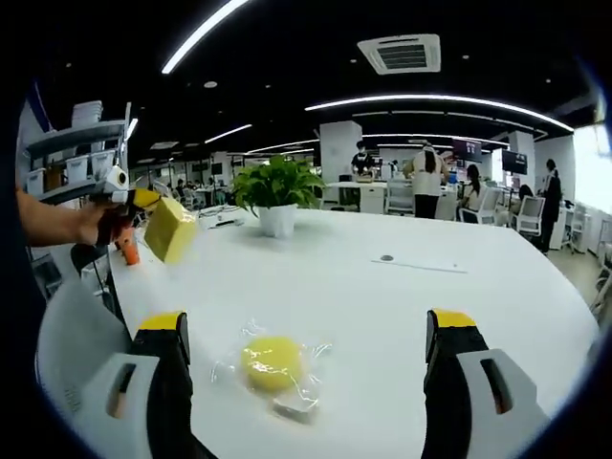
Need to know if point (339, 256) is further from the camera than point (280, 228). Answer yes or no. no
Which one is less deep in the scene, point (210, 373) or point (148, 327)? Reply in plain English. Point (148, 327), by the look of it.
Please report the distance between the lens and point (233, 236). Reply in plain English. The depth is 88.3 cm.
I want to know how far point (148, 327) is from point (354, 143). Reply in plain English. 570.5 cm or so.
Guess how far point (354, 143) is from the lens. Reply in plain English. Around 510.5 cm.
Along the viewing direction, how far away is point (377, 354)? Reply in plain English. Maybe 24.0 cm.
